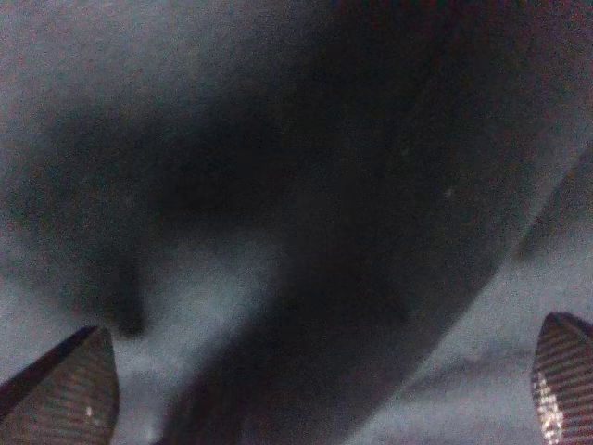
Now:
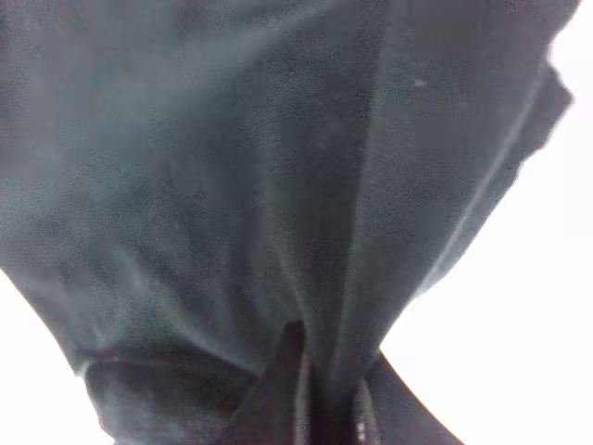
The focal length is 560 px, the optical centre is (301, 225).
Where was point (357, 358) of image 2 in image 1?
on the gripper
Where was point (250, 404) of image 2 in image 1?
on the gripper
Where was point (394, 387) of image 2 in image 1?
on the gripper
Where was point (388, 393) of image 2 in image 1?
on the gripper
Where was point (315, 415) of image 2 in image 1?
moved
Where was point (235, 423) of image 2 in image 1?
on the gripper
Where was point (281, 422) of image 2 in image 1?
on the gripper
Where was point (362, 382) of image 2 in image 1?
on the gripper
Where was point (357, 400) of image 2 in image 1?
on the gripper
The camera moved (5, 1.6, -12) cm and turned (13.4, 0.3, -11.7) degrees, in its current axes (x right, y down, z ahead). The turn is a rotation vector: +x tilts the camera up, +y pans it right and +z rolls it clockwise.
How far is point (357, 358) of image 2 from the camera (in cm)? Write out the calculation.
Same point in image 1: it moves with the camera, so can't triangulate
Depth ≈ 10.3 cm
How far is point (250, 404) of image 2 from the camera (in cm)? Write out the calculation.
Same point in image 1: it moves with the camera, so can't triangulate
Depth ≈ 8.9 cm
